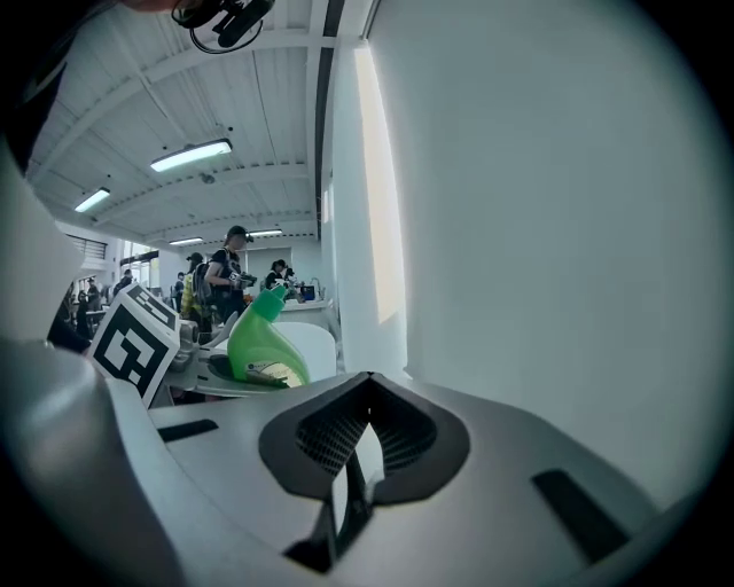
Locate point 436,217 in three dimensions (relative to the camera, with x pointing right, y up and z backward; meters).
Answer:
(0.137, 0.153, -0.325)

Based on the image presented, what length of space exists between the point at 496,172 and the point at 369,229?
1.182ft

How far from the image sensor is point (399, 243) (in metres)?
0.50

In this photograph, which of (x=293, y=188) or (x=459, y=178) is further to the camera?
(x=293, y=188)

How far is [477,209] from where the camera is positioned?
224 mm

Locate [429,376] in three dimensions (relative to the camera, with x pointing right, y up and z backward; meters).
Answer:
(0.150, -0.212, -0.394)

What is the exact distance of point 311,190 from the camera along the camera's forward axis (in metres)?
2.71

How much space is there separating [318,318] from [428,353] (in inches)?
47.19

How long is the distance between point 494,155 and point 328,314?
141.5cm

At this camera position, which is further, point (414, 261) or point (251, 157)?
point (251, 157)

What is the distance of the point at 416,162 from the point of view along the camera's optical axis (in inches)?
13.99

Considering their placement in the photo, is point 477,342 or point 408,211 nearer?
point 477,342

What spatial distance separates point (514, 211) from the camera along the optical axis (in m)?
0.17

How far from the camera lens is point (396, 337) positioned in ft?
1.71

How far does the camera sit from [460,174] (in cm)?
24.0

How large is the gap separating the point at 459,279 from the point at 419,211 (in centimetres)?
20.0

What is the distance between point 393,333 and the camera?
51.8 cm

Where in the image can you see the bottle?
(267, 345)
